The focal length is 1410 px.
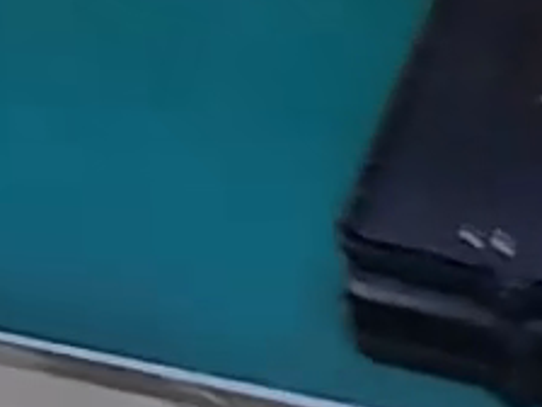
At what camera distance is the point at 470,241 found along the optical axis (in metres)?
0.453

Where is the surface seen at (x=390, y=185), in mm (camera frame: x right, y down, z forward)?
(40, -6, 467)

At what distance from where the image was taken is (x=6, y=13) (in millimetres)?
605

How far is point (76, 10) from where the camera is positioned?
1.964 feet

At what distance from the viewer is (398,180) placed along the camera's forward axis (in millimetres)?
469

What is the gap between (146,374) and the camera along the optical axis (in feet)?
1.535

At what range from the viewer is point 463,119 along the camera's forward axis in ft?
1.581

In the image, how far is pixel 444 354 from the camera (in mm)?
447

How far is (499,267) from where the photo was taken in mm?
445

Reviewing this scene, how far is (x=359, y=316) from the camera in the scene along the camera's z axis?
0.456 metres
